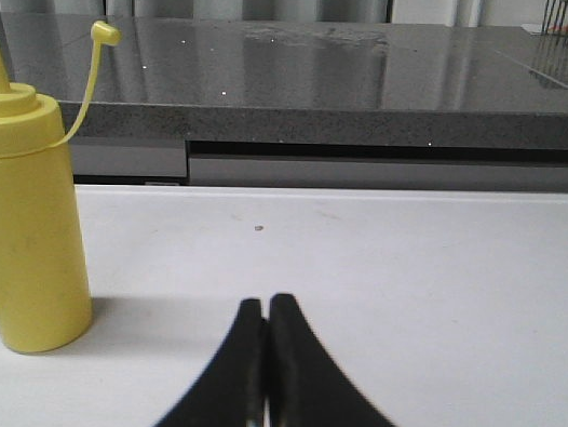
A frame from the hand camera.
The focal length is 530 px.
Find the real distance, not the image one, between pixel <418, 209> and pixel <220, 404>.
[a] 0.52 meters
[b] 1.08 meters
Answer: [a]
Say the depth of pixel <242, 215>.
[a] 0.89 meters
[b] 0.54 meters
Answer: [b]
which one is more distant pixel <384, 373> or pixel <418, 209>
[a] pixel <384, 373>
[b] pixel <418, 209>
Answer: [b]
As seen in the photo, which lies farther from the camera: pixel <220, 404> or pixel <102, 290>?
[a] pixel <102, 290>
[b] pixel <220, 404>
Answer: [a]
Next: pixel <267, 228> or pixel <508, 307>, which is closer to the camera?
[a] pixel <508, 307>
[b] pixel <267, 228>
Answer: [a]
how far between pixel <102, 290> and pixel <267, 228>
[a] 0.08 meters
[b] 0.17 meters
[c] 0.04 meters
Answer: [b]
